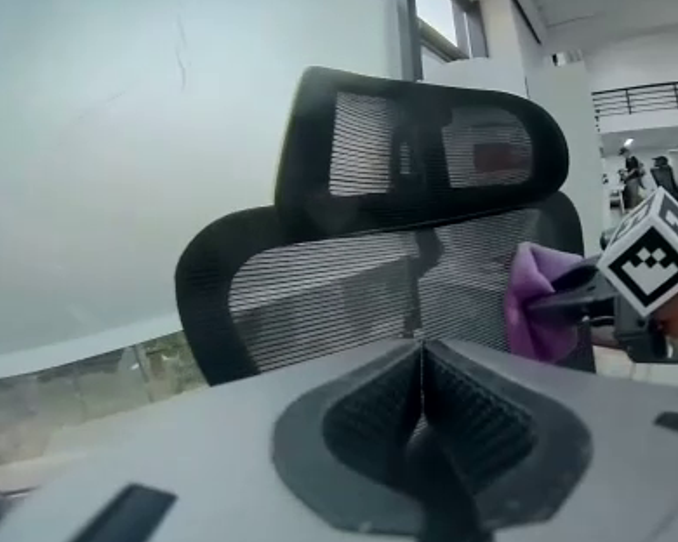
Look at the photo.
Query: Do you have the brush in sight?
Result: no
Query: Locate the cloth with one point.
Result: x=532, y=292
